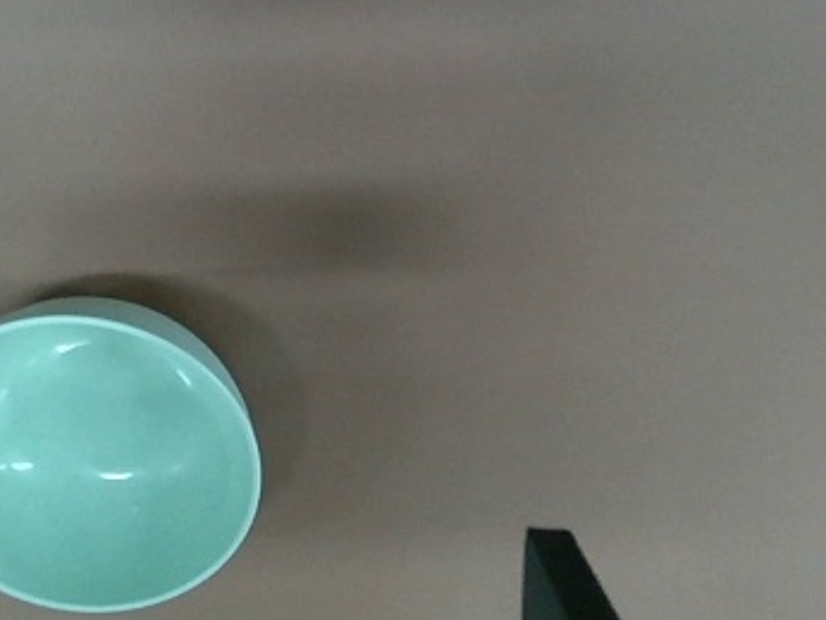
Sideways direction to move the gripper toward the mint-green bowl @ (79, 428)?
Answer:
Left.
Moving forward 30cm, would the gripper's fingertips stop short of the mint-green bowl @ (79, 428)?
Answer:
No.
